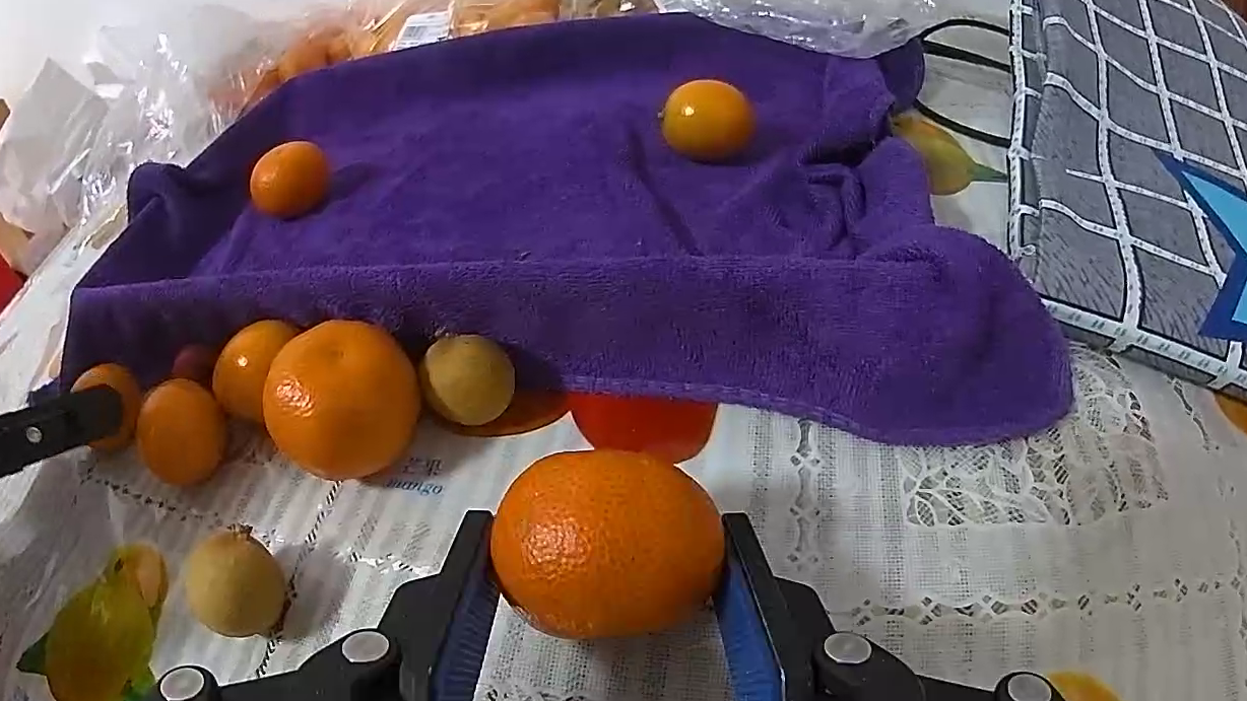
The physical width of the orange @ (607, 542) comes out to 3.9 centimeters.
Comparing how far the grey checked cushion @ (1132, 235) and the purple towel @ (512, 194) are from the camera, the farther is the purple towel.
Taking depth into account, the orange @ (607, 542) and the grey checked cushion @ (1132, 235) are 18.8 centimeters apart.
